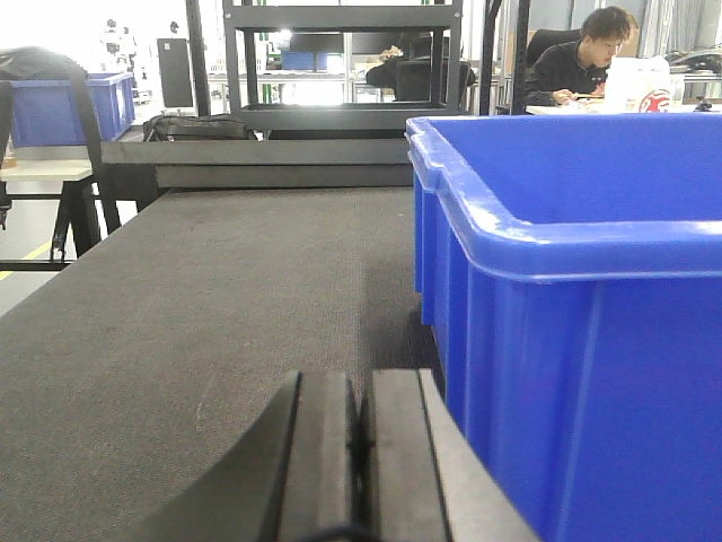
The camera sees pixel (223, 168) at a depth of 95 centimeters.
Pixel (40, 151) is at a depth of 130 centimeters.
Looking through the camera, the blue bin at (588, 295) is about 19 centimeters away.
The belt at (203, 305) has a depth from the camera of 55 centimeters.
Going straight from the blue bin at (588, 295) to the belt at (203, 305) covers 42 centimeters.
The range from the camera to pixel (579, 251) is 18 centimeters.
